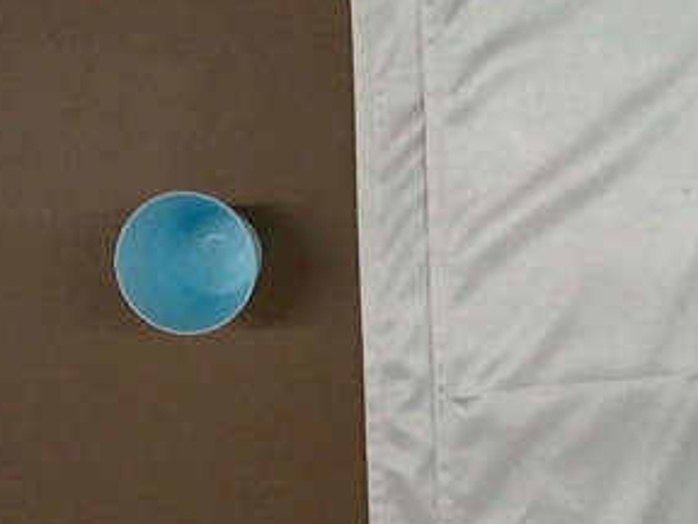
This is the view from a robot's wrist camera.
pixel (258, 323) z-depth	0.60 m
camera range to pixel (25, 365)	0.61 m
pixel (260, 18) depth	0.58 m
